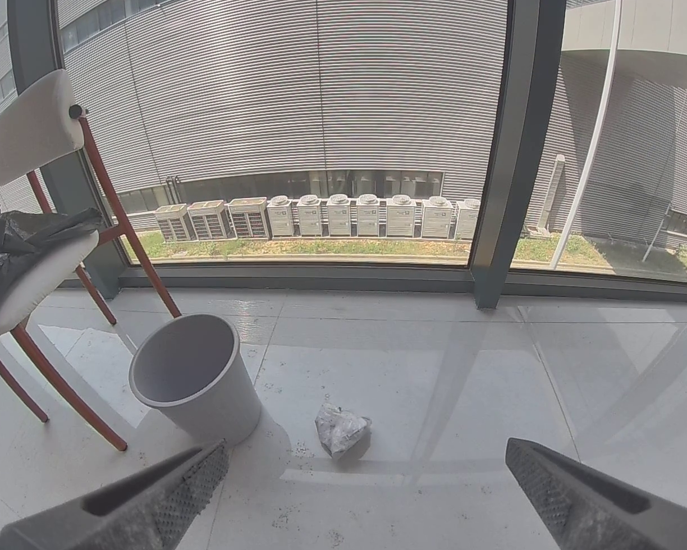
Input: Find the depth of pixel (101,292). Reply in plain English.
Output: From where the picture was taken, pixel (101,292) is about 1055 mm away.
Input: How far from the camera would you say pixel (314,198) is? Reply in plain English.
Output: Measured from the camera, pixel (314,198) is 922 mm away.
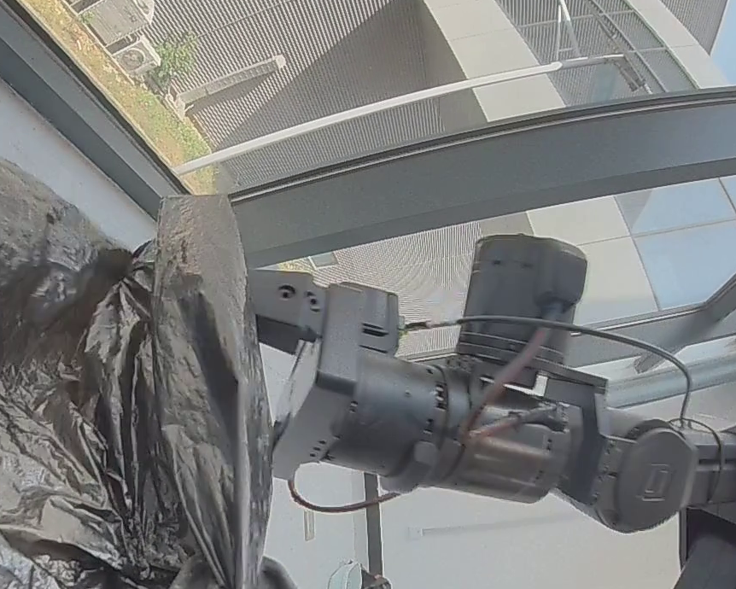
Input: Find the depth of pixel (572,131). Reply in plain English.
Output: From where the picture was taken, pixel (572,131) is about 898 mm away.
Input: How far from the camera would you say pixel (265,232) is? Reply in plain English.
Output: Measured from the camera, pixel (265,232) is 918 mm away.
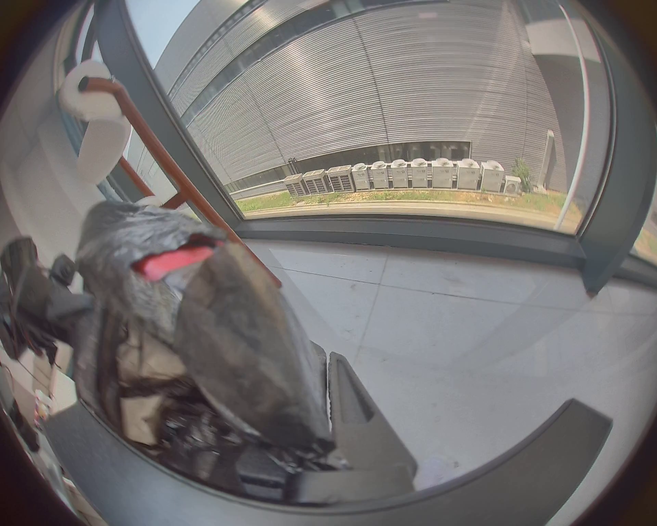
Input: Find the depth of pixel (260,135). Reply in plain English.
Output: From where the picture was taken, pixel (260,135) is about 485 mm away.
Input: How far from the camera would you say pixel (480,177) is? Reply in plain English.
Output: Measured from the camera, pixel (480,177) is 326 mm away.
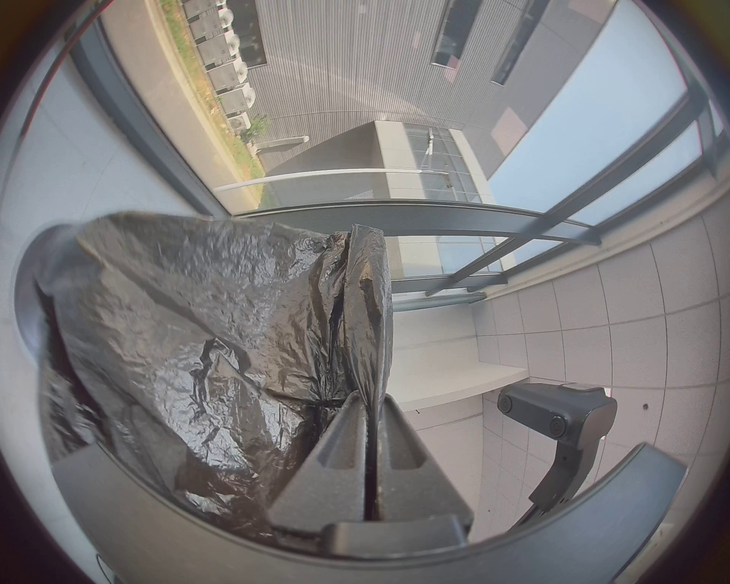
Input: Find the depth of pixel (516,231). Reply in plain English.
Output: From where the picture was taken, pixel (516,231) is about 992 mm away.
Input: How far from the camera would you say pixel (495,321) is? Reply in plain English.
Output: Measured from the camera, pixel (495,321) is 2887 mm away.
